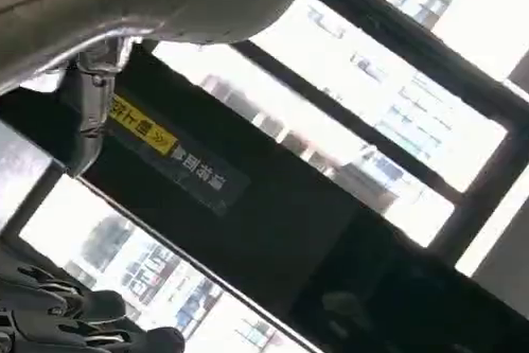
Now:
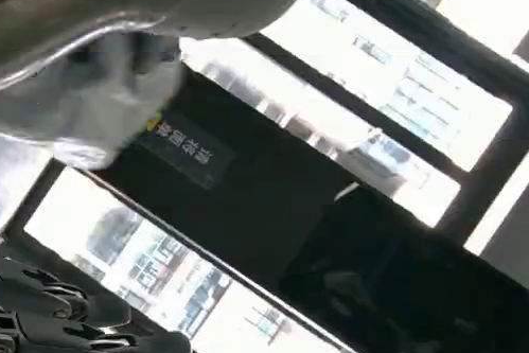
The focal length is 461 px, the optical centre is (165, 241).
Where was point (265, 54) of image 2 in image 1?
[264, 68]
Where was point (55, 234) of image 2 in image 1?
[50, 241]
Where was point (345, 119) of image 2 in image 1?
[340, 135]
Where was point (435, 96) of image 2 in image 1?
[429, 116]
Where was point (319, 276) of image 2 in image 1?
[319, 298]
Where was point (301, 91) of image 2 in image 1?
[299, 106]
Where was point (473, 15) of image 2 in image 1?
[468, 38]
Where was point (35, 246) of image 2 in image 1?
[29, 251]
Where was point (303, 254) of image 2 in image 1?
[306, 279]
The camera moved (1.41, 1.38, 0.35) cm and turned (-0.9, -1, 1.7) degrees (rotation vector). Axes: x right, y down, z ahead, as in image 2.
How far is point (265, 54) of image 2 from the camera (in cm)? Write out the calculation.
Same point in image 1: (264, 68)
Lens distortion: small
Without the rotation = (264, 68) rotated by (0.9, 1, -1.7) degrees = (268, 56)
Disparity in x = 268 − 265 = 3 px, too small to triangulate
Depth ≈ 262.3 cm
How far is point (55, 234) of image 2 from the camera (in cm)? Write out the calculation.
Same point in image 1: (50, 241)
Lens distortion: small
Without the rotation = (50, 241) rotated by (0.9, 1, -1.7) degrees = (58, 237)
Disparity in x = 58 − 55 = 3 px, too small to triangulate
Depth ≈ 296.1 cm
